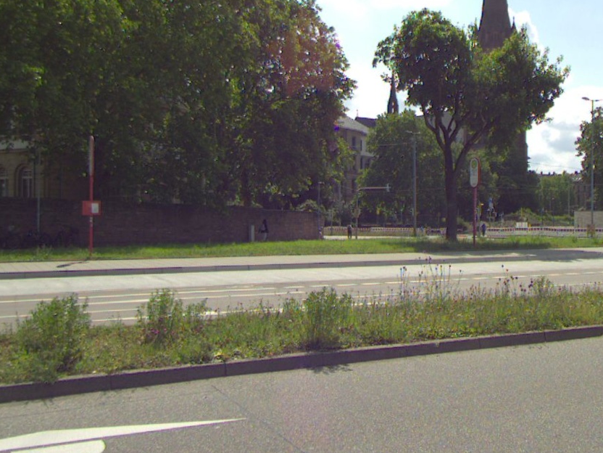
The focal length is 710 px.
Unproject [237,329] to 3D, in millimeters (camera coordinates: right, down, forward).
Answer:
(-684, 1055, 7725)

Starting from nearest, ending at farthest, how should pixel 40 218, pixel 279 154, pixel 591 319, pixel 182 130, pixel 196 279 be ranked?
1. pixel 591 319
2. pixel 196 279
3. pixel 40 218
4. pixel 182 130
5. pixel 279 154

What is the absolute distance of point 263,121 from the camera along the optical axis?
4279 centimetres

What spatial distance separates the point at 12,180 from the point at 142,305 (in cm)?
4763

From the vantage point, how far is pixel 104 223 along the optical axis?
3776 centimetres

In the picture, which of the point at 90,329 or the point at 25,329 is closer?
the point at 25,329

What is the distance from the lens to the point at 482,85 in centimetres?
3268

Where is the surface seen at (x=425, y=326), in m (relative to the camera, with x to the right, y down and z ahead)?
(1.39, 1.06, 7.93)

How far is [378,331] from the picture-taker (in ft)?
24.6

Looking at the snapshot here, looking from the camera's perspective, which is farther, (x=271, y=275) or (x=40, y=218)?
(x=40, y=218)

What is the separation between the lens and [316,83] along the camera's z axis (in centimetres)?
4662

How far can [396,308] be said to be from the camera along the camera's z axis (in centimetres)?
885

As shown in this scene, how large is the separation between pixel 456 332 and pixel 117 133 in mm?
27754

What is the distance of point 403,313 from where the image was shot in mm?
8071

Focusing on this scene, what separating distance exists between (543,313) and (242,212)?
40259 millimetres

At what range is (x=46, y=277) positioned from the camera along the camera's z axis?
17396 mm

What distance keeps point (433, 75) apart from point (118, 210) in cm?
1780

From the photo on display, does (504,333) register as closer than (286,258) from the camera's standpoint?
Yes

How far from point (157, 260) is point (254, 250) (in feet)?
15.3

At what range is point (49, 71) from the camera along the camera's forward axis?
3220 centimetres

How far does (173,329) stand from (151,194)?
3326 cm

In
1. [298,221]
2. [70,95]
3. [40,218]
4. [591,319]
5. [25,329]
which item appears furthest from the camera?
[298,221]

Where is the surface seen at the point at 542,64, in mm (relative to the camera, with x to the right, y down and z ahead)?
(11252, -7257, 32672)
